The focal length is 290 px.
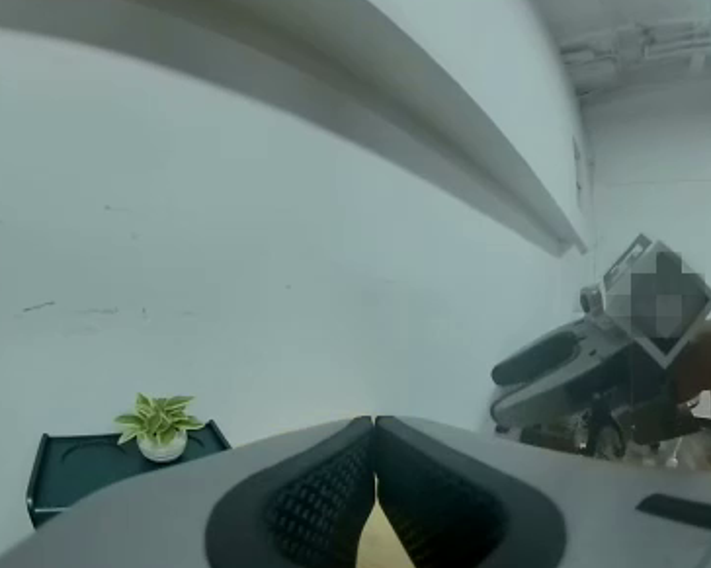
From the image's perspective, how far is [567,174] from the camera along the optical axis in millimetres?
1396

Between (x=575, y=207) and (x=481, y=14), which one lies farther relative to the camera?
(x=575, y=207)

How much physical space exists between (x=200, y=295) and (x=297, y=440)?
0.363 m

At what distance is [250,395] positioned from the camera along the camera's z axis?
44.9 centimetres

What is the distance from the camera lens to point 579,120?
1933mm

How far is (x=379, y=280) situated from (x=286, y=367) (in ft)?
0.884

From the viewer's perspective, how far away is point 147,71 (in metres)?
0.305

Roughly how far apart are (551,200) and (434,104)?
85.9cm

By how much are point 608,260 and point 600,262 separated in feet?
0.234

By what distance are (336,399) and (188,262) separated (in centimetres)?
37.6

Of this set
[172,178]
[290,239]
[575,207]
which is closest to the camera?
[172,178]

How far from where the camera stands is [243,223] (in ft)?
1.402

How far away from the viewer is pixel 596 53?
157.9 cm

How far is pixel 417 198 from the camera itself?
27.81 inches

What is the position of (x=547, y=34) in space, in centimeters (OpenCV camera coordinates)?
(127.7, -168.6, 139.0)

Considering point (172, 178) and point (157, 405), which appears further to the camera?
point (172, 178)

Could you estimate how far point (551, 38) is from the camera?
148.4 cm

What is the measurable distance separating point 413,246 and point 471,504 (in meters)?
0.667

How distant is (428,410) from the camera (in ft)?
2.622

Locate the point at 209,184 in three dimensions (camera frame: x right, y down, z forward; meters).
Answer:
(-0.209, -0.142, 0.388)

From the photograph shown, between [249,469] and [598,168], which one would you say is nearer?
[249,469]

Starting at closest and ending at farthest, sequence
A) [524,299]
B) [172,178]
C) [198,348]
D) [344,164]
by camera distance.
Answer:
[172,178]
[198,348]
[344,164]
[524,299]

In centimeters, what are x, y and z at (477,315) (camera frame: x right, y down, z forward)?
(42.2, 10.9, 97.1)
